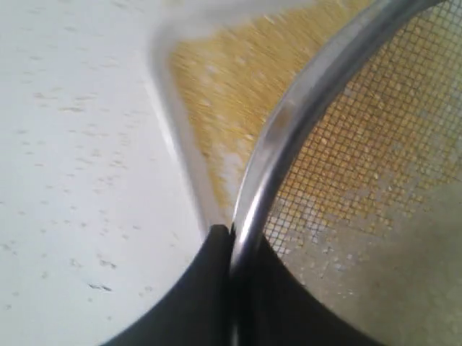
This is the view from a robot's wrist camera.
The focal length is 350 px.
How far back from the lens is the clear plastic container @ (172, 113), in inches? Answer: 9.0
